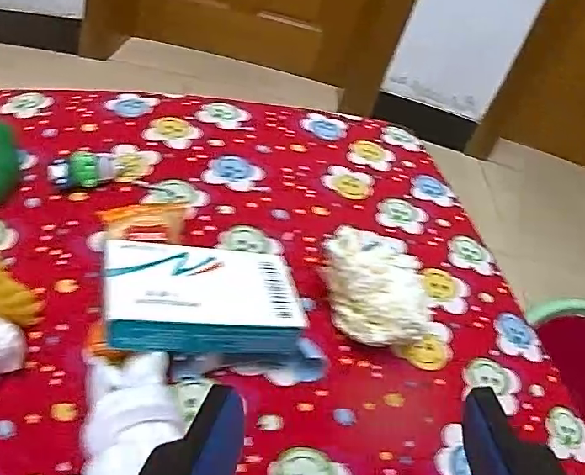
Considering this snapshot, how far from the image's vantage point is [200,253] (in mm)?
243

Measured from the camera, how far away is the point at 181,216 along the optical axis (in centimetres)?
29.8

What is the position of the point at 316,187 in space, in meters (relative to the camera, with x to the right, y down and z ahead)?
(0.017, -0.036, 0.371)

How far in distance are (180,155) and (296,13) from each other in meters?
1.431

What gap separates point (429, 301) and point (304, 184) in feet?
0.406

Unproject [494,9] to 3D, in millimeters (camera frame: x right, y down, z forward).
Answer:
(571, -681, 1335)

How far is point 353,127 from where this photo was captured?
448 millimetres

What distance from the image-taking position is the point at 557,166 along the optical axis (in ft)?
6.006

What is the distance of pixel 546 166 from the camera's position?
5.909 feet

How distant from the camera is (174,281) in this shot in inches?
8.80

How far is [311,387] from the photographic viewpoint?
0.807ft

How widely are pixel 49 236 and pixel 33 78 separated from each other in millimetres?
1390

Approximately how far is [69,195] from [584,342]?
431mm

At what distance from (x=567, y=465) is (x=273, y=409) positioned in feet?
0.544

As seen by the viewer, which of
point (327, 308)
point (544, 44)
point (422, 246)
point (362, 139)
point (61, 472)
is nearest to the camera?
point (61, 472)

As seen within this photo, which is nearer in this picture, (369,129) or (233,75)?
(369,129)

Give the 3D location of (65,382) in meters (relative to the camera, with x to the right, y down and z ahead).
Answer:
(-0.107, 0.064, 0.217)

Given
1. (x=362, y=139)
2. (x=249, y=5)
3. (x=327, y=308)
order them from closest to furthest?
1. (x=327, y=308)
2. (x=362, y=139)
3. (x=249, y=5)

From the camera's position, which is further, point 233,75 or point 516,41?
point 233,75

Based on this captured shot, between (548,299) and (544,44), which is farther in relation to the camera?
(544,44)

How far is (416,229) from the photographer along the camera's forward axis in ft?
1.190

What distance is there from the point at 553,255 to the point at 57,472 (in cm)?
149.4

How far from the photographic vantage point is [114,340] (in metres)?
0.202
